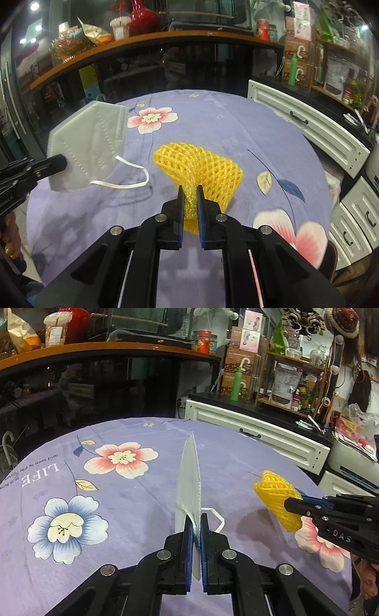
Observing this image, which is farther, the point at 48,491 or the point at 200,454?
the point at 200,454

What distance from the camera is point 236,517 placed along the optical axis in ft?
0.89

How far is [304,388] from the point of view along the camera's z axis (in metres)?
0.82

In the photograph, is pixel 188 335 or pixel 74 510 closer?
pixel 74 510

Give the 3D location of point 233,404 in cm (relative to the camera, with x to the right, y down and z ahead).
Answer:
(21.6, -28.8, 85.9)

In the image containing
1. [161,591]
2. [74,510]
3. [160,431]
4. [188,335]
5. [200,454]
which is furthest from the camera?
[188,335]

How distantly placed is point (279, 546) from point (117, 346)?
71.4cm

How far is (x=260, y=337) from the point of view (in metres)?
0.84

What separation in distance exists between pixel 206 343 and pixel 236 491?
986 mm

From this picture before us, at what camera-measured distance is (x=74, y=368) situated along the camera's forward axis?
5.219 ft

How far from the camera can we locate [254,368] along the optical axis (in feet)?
3.09

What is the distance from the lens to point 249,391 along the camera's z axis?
3.292ft

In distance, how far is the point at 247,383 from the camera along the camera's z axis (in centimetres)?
99.2

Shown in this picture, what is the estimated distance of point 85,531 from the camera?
0.21 metres

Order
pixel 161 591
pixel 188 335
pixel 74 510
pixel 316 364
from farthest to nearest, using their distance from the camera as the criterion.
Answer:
pixel 188 335 → pixel 316 364 → pixel 74 510 → pixel 161 591

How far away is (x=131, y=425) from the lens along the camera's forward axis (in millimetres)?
559

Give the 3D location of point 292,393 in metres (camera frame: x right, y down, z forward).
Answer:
(0.549, -0.383, 0.821)

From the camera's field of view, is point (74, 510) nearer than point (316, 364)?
Yes

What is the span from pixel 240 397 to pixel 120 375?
4.013ft

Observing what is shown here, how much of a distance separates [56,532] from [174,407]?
4.605 feet

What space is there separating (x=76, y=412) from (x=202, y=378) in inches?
47.99

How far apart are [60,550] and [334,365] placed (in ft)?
4.29

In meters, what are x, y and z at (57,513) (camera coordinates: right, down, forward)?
(-0.215, 0.078, 0.229)
